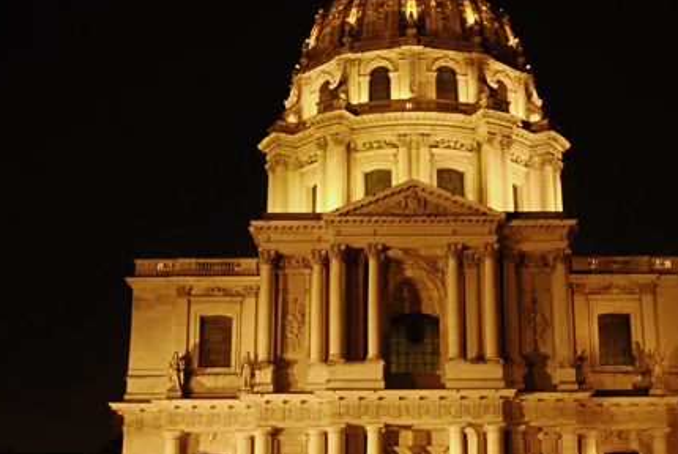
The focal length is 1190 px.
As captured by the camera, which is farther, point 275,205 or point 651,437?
point 275,205

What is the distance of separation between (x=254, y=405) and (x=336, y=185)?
45.8ft

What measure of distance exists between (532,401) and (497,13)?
27038 mm

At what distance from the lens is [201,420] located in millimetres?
45672

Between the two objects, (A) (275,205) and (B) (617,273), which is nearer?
(B) (617,273)

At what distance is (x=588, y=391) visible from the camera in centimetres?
4350

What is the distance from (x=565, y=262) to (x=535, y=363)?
415cm

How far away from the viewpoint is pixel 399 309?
46.3m

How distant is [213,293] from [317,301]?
489cm

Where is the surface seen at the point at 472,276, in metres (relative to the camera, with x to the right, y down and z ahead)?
(5.06, 1.89, 44.95)

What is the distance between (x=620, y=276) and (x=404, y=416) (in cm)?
1086

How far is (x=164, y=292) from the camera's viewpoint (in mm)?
47971

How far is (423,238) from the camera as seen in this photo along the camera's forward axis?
45699 mm

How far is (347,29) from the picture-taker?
60684 mm

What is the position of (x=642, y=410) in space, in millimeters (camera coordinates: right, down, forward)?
(11490, 6968, 44377)

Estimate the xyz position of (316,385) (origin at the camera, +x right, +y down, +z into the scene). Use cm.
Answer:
(-83, 579, 4363)

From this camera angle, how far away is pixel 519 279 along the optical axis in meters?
46.1

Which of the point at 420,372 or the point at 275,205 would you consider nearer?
the point at 420,372

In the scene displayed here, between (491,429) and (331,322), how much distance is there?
23.3ft

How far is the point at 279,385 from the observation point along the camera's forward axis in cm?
4470

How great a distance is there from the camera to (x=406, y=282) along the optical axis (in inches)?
1830
